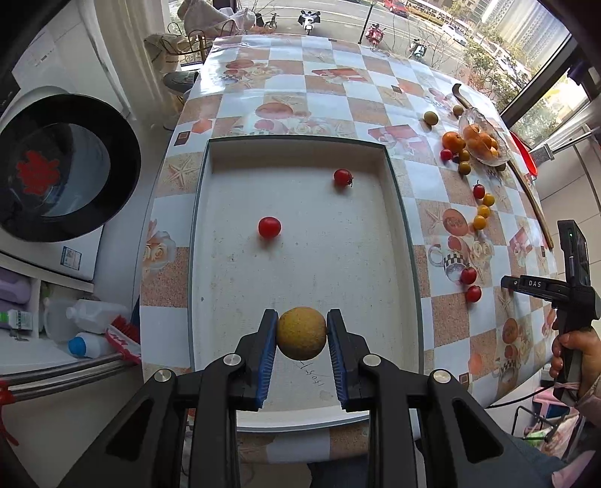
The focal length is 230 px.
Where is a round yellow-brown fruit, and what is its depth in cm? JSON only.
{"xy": [301, 332], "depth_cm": 10.5}
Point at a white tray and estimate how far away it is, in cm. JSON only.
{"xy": [404, 241], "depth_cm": 22.4}
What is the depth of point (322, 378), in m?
0.201
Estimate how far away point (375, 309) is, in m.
0.225
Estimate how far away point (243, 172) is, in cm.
24.8
